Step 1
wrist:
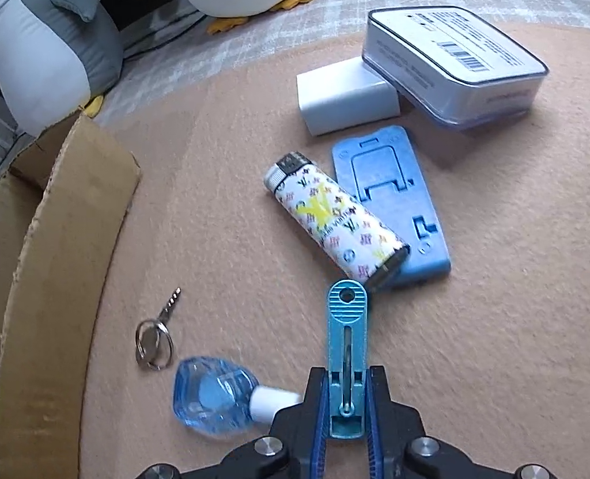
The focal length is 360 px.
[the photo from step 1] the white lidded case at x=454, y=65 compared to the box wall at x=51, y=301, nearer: The white lidded case
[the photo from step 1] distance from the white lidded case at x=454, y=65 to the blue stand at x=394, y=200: 0.06m
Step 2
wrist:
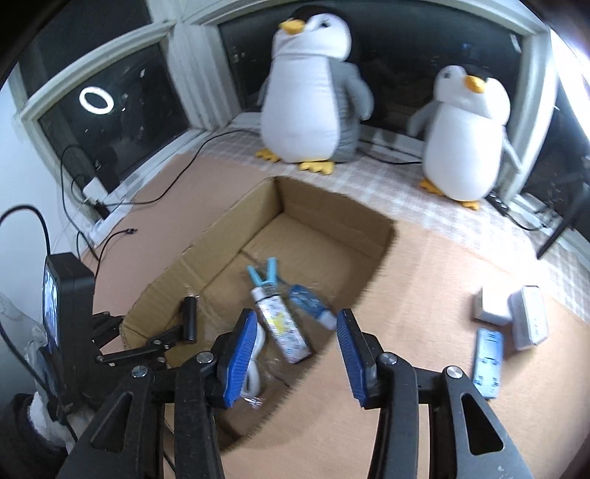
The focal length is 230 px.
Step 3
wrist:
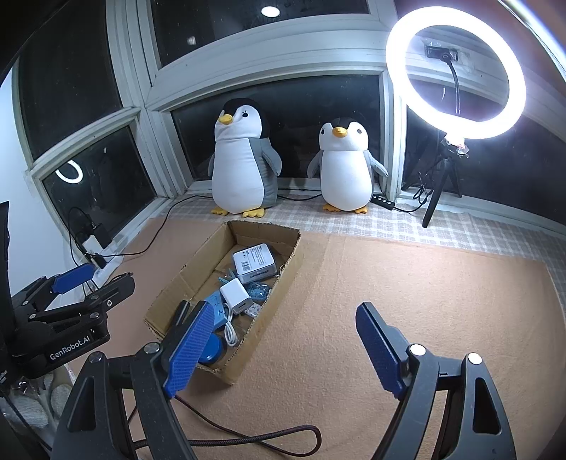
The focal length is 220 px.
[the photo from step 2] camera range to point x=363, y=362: 0.07m
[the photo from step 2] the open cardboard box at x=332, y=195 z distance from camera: 0.23m
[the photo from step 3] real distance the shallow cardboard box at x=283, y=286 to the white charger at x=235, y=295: 0.07m
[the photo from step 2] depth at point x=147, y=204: 0.40m
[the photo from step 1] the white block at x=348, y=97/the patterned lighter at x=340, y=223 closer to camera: The patterned lighter
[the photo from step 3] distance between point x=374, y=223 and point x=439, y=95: 0.31m
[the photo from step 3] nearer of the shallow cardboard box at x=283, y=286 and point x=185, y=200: The shallow cardboard box at x=283, y=286
